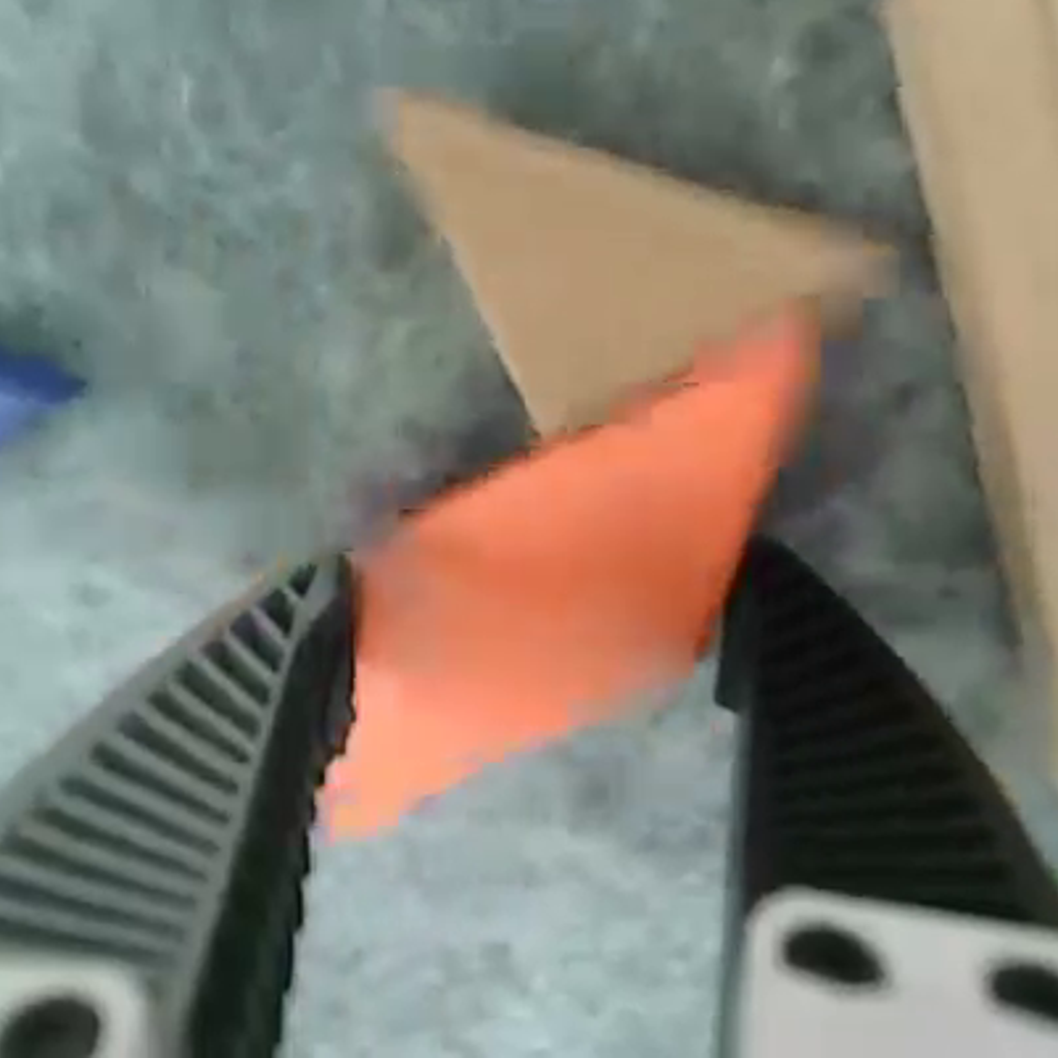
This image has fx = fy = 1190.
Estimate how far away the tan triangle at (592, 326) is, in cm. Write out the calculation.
Physical size ≈ 2.6 cm
Edge pixels: (559, 430), (643, 166)
Apparent size = √((643 - 559)² + (430 - 166)²) = 277 px
Depth = focal length × physical size / apparent size = 1190 × 2.6 / 277 = 11.2 cm
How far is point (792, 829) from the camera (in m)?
0.09
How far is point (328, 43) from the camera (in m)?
0.11
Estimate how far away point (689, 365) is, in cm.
11.1
